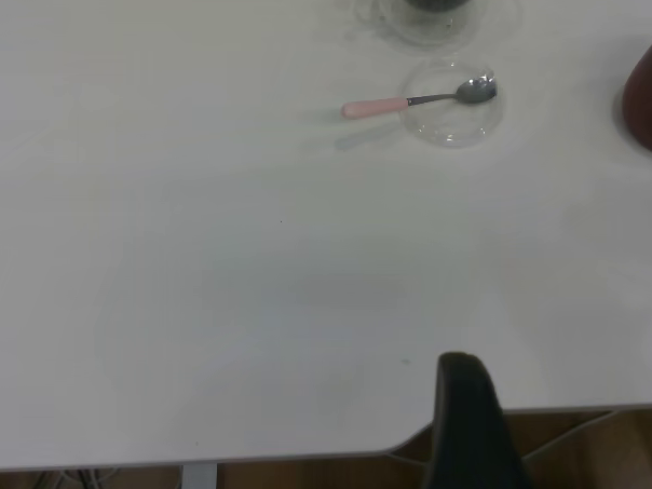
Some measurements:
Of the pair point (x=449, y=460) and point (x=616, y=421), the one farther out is point (x=616, y=421).
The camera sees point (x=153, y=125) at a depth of 56.5 cm.
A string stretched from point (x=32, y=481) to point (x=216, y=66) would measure 95.1 cm.
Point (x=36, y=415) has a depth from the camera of 46.4 cm.
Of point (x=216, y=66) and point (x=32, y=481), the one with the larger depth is point (x=32, y=481).
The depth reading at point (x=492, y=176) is 53.5 cm.
